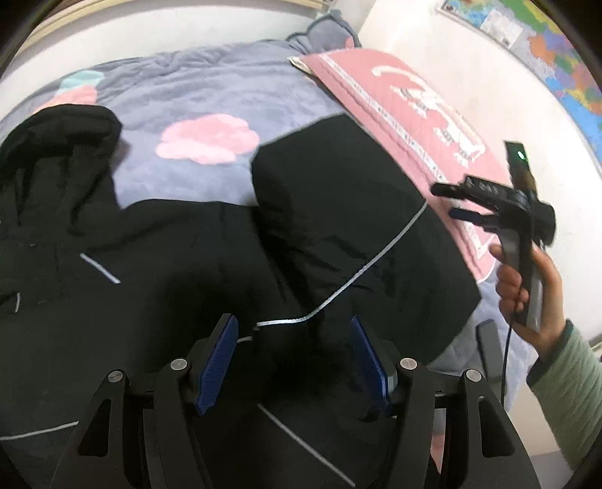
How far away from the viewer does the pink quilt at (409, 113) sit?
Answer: 0.398m
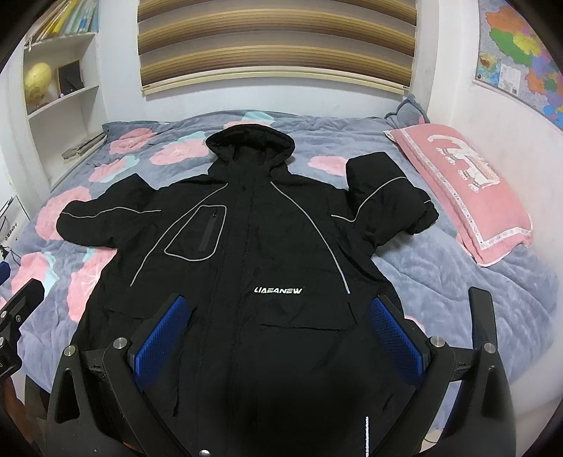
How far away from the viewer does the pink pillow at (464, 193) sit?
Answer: 0.454m
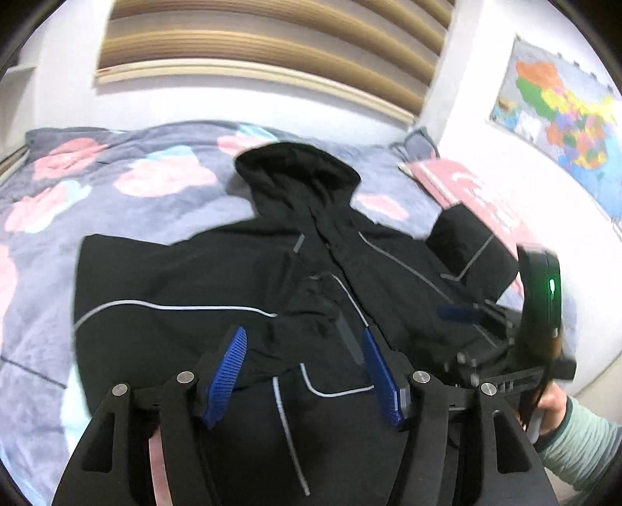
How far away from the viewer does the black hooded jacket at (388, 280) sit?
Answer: 0.402m
